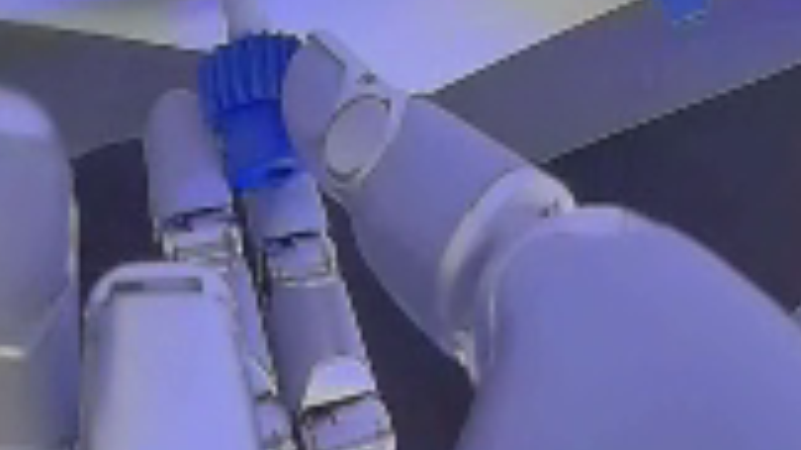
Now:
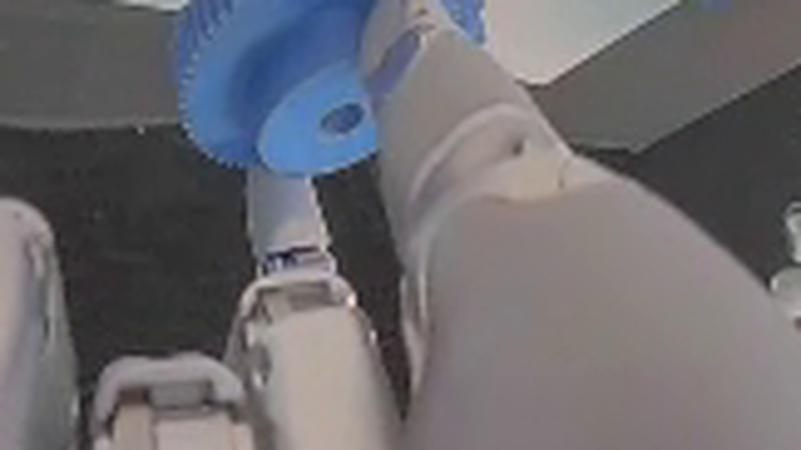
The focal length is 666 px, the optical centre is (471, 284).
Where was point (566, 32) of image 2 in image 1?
[466, 28]
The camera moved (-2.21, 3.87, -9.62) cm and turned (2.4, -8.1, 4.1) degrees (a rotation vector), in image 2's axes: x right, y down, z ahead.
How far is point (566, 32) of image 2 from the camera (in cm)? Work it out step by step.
In image 1: (466, 28)
Lens distortion: too large to triangulate
Depth ≈ 32.3 cm
